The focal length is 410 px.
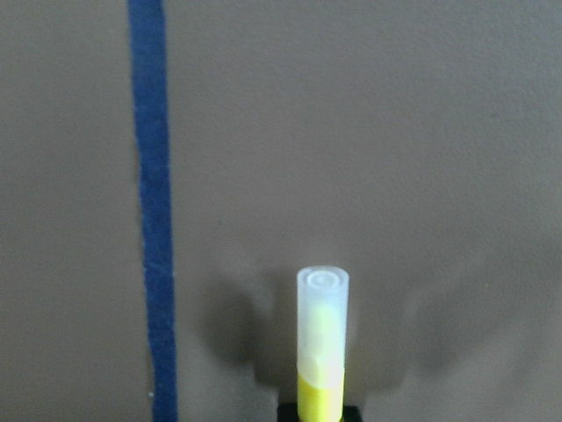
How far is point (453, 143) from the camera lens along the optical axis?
0.383 feet

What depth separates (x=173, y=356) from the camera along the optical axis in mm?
147

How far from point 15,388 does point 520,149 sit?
7.67 inches

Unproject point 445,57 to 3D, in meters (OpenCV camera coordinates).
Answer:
(0.044, -0.041, 0.109)

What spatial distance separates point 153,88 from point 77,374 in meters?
0.110

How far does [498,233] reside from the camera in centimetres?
12.6

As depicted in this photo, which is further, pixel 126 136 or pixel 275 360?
pixel 275 360

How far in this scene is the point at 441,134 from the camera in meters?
0.116

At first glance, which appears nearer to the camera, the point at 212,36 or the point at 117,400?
the point at 212,36

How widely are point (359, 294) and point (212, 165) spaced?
0.209ft

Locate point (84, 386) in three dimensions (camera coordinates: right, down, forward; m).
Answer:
(-0.075, 0.067, 0.153)

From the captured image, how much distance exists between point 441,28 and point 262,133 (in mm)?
55

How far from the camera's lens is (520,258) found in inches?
5.05

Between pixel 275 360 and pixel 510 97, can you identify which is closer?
pixel 510 97

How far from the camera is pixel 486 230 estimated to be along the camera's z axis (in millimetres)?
125

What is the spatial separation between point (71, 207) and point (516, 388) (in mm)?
165

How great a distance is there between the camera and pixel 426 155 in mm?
118

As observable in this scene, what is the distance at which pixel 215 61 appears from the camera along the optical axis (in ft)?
0.366

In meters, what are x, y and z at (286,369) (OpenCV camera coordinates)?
(0.002, 0.058, 0.146)

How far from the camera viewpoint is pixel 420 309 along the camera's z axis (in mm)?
136
